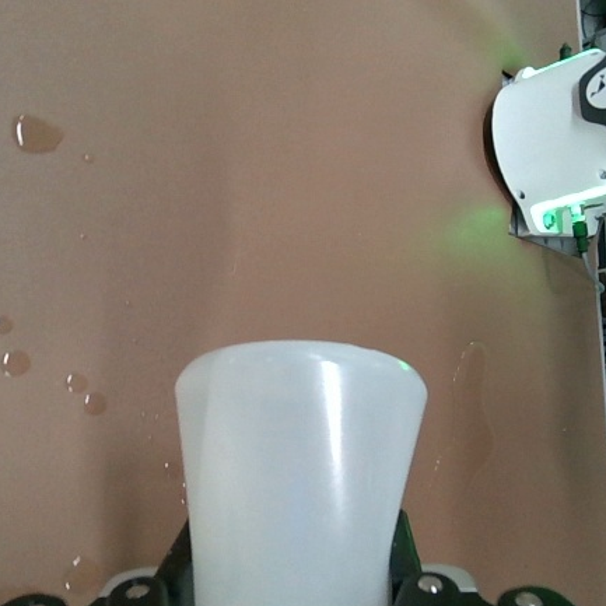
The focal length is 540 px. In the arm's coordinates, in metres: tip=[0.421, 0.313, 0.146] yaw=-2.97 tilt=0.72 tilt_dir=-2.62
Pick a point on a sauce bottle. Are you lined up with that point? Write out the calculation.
Sauce bottle: pixel (298, 489)
Going straight down, the gripper lands at: (298, 535)
Offset right in the image ≈ -0.026 m
Offset up in the image ≈ 0.021 m
Image right, in the arm's axes = (cos(yaw), sin(yaw)) = (cos(-2.97), sin(-2.97)) = (-0.985, -0.171)
Image up, in the arm's axes = (-sin(yaw), cos(yaw)) = (0.171, -0.985)
Move = offset right × image right + offset up × image up = -0.026 × (-0.985, -0.171) + 0.021 × (0.171, -0.985) = (0.029, -0.016) m
New position = tip + move = (0.421, 0.313) + (0.029, -0.016) = (0.450, 0.297) m
Length of the move = √(0.029² + (-0.016)²) = 0.033 m
Lined up (within 0.02 m)? 0.033 ≥ 0.02, so no
